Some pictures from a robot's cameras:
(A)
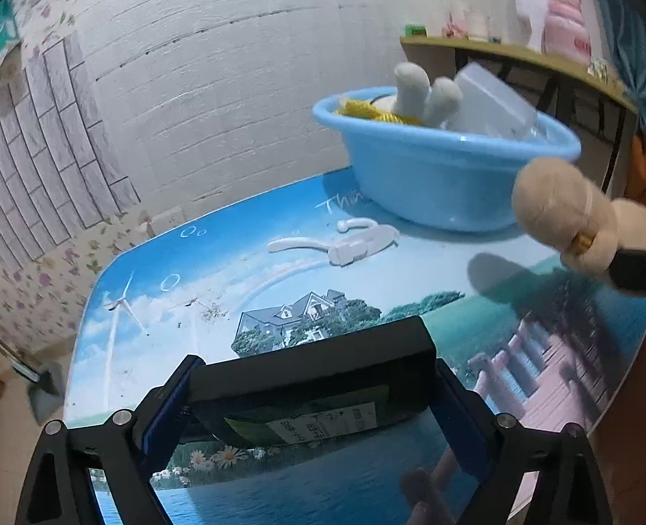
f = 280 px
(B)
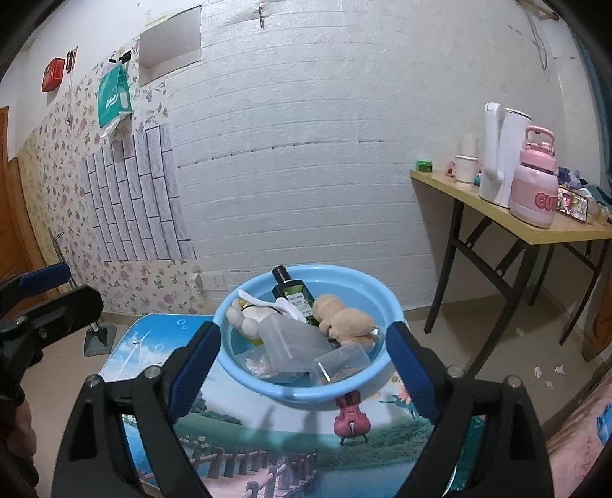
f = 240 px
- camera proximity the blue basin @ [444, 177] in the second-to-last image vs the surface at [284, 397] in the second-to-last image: the surface at [284, 397] in the second-to-last image
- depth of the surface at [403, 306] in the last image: 41.3 in
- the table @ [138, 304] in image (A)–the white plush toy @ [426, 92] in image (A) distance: 11.2 in
